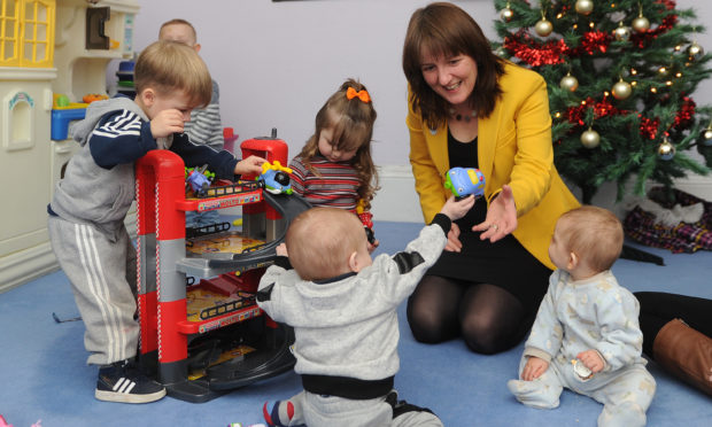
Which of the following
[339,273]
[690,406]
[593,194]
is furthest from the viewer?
[593,194]

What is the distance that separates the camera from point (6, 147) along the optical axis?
93.0 inches

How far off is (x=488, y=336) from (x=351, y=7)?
6.84 feet

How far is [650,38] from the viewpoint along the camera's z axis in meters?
2.79

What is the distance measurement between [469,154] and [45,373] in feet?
4.25

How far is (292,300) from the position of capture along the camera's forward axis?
1.39 meters

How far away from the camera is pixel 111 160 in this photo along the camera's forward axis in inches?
61.5

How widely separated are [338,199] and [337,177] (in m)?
0.07

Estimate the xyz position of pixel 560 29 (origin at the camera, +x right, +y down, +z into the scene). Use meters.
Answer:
(0.83, -0.75, 2.87)

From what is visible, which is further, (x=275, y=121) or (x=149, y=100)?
(x=275, y=121)

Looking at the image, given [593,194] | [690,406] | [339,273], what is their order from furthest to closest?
[593,194], [690,406], [339,273]

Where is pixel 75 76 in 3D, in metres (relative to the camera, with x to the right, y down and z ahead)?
(-1.20, -0.59, 3.02)

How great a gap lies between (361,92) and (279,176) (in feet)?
1.78

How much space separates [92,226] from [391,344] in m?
0.77

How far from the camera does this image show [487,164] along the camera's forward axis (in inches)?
79.7

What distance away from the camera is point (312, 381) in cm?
141

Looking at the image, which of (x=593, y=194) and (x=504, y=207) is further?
(x=593, y=194)

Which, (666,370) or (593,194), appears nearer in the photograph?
(666,370)

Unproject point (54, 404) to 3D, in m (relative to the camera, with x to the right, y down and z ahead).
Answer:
(-0.70, 0.44, 1.64)

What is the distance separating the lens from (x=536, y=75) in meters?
2.04

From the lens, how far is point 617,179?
2896 millimetres

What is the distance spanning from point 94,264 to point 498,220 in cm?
99

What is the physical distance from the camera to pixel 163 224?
1.60 m
